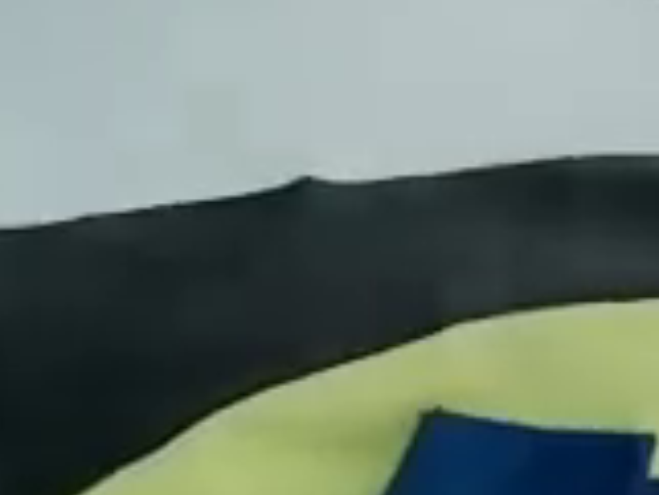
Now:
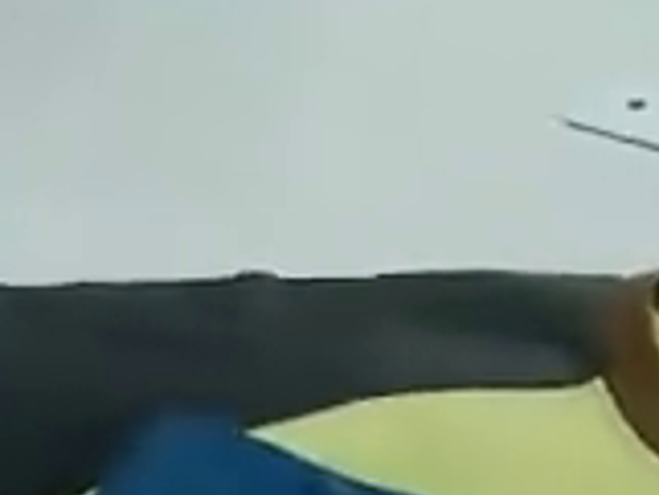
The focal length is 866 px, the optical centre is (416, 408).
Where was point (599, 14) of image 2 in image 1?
out of view
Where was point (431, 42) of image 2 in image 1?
out of view
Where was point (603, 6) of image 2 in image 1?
out of view
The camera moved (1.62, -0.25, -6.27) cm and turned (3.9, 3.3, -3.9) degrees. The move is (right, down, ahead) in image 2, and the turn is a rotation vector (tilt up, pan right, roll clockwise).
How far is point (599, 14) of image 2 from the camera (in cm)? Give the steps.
Match in image 1: out of view, so can't triangulate
Estimated depth ≈ 45.4 cm
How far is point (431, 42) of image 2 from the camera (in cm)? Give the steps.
Match in image 1: out of view, so can't triangulate
Estimated depth ≈ 45.5 cm
